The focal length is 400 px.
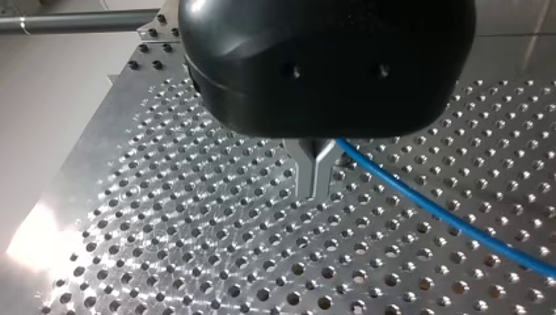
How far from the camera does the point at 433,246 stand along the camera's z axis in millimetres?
265

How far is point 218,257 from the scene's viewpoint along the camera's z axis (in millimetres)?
285

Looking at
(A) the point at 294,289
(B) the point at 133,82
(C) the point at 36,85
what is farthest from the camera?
(C) the point at 36,85

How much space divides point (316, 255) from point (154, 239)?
12.4 cm

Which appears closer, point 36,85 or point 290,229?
point 290,229

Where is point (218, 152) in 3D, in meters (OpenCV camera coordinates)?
(-0.056, -0.015, 0.345)

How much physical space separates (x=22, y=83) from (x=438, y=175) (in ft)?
6.128

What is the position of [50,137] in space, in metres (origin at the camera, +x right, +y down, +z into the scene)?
(-0.840, -0.119, 1.449)

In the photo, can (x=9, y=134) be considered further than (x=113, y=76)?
Yes

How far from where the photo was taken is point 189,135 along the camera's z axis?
14.33 inches

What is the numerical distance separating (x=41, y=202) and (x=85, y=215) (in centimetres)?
5.0

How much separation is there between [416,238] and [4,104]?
6.034 ft

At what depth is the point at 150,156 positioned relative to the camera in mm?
358

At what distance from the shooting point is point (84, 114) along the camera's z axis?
58.54 inches

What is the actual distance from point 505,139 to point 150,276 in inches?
11.17

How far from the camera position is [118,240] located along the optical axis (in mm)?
305

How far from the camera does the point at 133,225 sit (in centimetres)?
31.3

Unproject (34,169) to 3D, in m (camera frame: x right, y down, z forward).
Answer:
(-0.846, 0.000, 1.365)

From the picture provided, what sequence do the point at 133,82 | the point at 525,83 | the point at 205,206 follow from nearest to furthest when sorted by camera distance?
the point at 205,206
the point at 525,83
the point at 133,82

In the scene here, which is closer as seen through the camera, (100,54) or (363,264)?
(363,264)

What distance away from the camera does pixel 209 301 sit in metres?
0.265

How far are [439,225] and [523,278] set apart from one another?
57 mm

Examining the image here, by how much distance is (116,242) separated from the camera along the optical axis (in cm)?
30.5
